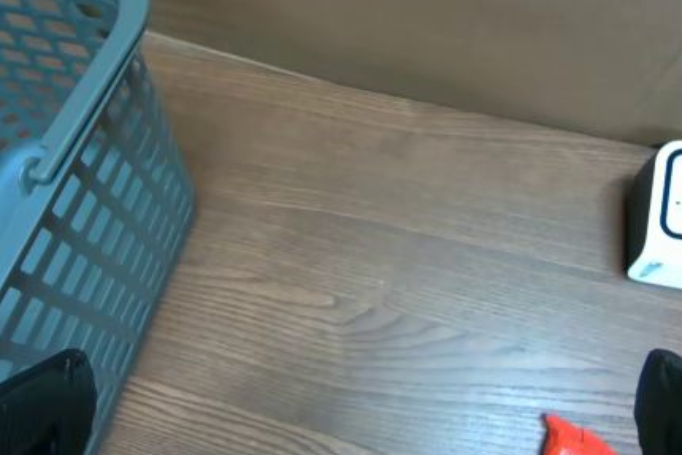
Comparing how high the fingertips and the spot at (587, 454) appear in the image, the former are higher.
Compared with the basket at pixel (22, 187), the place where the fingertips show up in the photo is lower.
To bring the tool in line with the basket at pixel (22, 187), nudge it left.
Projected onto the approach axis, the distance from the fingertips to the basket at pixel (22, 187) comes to 7 inches.
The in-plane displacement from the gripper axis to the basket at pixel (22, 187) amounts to 7 inches to the left and 2 inches down.
